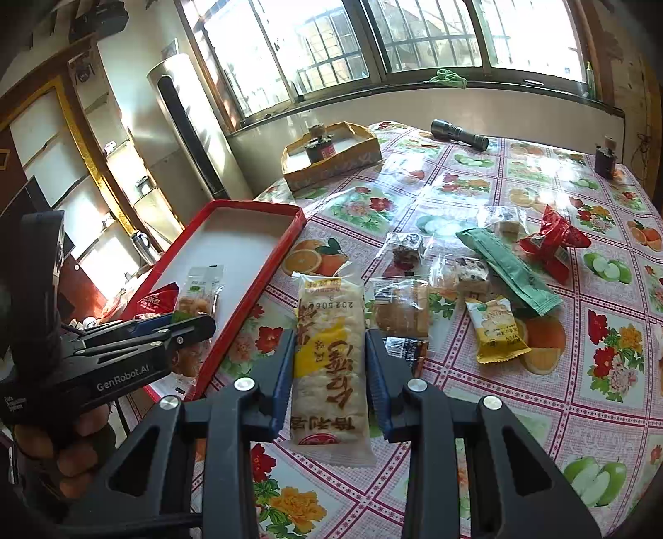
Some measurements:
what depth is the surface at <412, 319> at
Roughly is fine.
Its depth is about 21 centimeters.
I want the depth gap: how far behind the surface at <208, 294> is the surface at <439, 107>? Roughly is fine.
Looks like 78 centimeters.
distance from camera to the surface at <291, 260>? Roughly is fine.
That's 31 centimeters.
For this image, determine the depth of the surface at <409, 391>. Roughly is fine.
The surface at <409, 391> sits about 7 centimeters away.
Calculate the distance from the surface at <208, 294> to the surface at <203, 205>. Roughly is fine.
Roughly 217 centimeters in a straight line.
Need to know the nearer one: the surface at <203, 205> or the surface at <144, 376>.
The closer one is the surface at <144, 376>.
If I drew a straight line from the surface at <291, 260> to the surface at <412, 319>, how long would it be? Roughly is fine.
~17 centimeters
